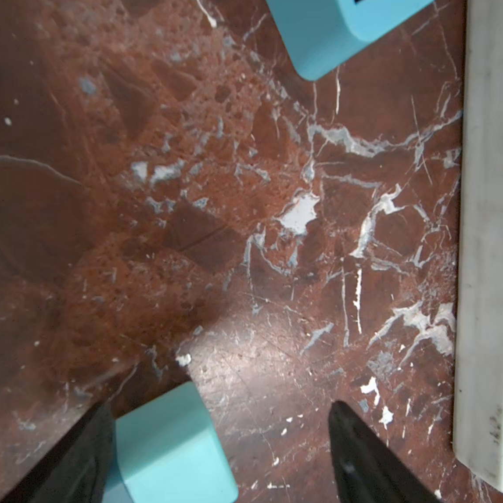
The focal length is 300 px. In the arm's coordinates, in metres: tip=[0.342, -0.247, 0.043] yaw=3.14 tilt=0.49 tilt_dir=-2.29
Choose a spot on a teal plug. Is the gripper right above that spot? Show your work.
Teal plug: pixel (170, 450)
Where the gripper would land: (202, 391)
Gap right in the image ≈ -0.015 m
Gap up in the image ≈ -0.009 m
Image right, in the arm's axes = (cos(yaw), sin(yaw)) = (cos(3.14), sin(3.14)) = (-1.000, 0.002)
Image up, in the arm's axes = (-sin(yaw), cos(yaw)) = (-0.002, -1.000)
Move = gap right * image right + gap up * image up = -0.015 * (-1.000, 0.002) + (-0.009) * (-0.002, -1.000) = (0.015, 0.009) m
New position = tip + move = (0.342, -0.247) + (0.015, 0.009) = (0.357, -0.238) m
Length of the move = sqrt(0.015^2 + 0.009^2) = 0.017 m
Lined up (within 0.02 m)? 0.017 < 0.02, so yes
